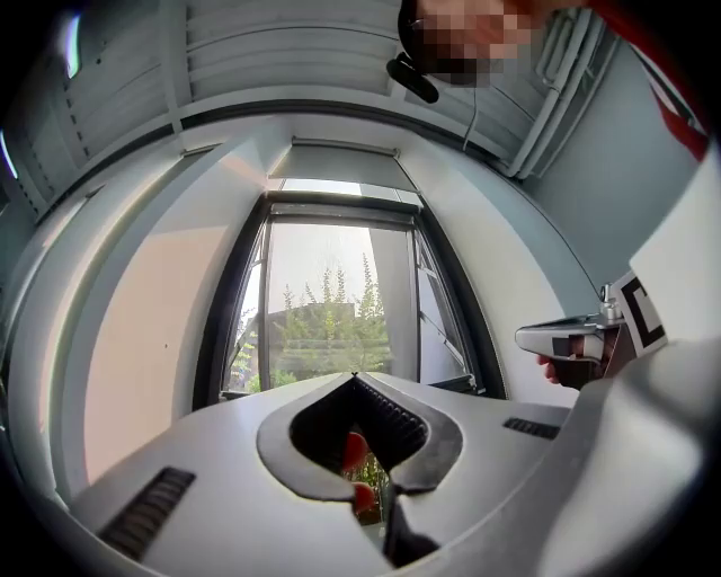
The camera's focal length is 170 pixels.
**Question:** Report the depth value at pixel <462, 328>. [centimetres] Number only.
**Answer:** 47.4

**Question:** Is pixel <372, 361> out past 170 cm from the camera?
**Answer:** No.

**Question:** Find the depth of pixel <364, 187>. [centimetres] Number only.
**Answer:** 72.8

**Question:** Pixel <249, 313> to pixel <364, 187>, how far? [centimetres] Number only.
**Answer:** 72.6

